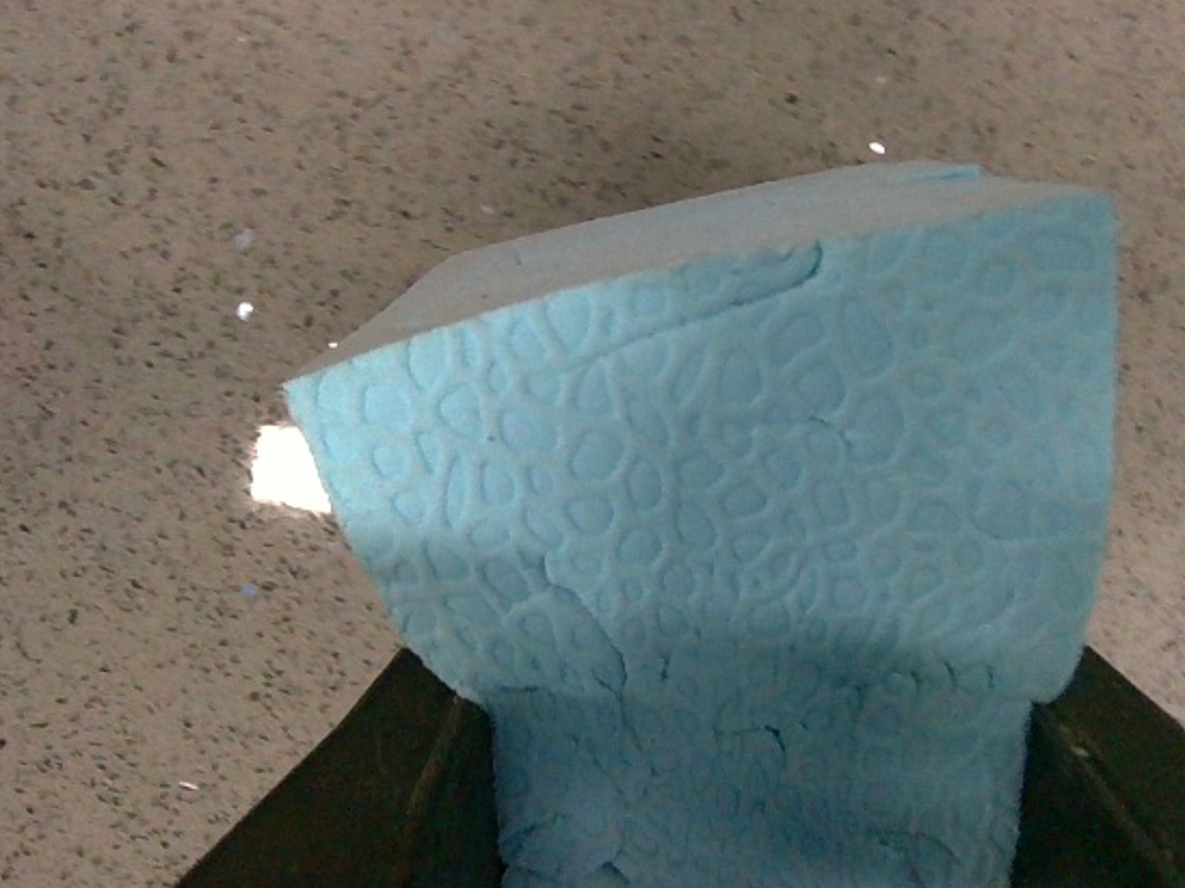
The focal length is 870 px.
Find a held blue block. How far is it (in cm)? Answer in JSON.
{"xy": [751, 549], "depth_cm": 6.7}
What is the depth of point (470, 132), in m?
0.208
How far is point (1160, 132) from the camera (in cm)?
23.3
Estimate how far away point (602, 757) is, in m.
0.072
